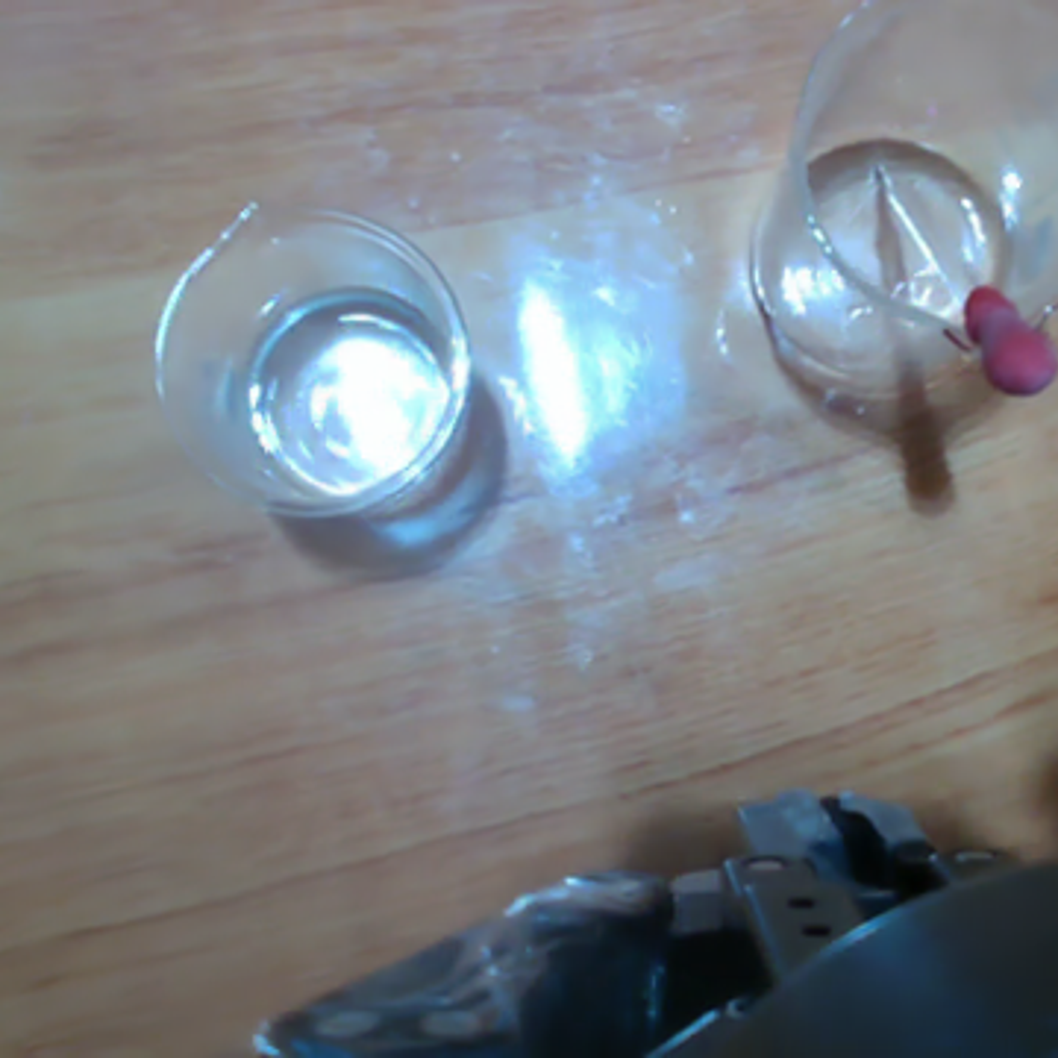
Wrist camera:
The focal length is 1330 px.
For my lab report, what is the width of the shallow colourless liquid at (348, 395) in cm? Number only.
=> 6.1
